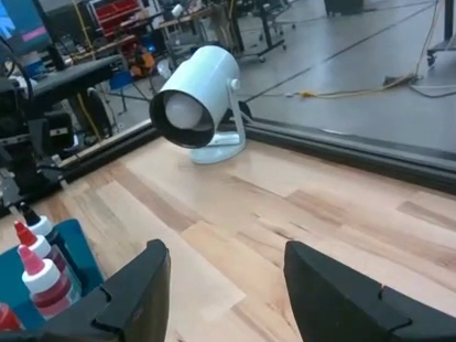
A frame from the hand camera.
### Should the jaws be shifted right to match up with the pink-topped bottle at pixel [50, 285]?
no

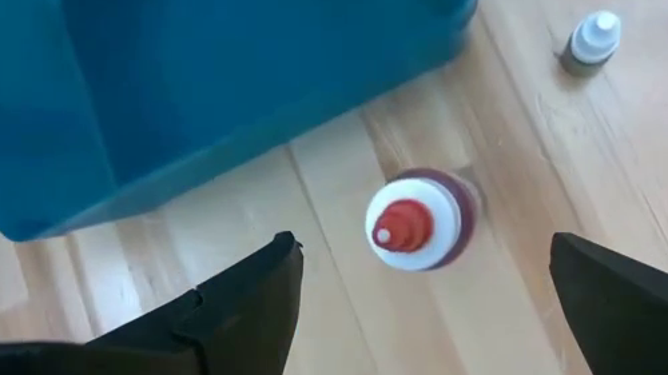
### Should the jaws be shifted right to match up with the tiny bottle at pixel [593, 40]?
yes

